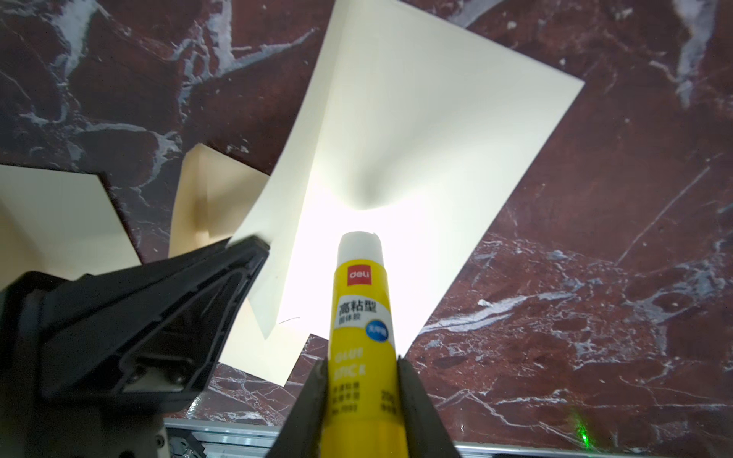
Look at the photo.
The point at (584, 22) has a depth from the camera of 11 cm.
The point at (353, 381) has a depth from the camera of 8 cm.
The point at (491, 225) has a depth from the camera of 16 cm.
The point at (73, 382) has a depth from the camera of 9 cm.
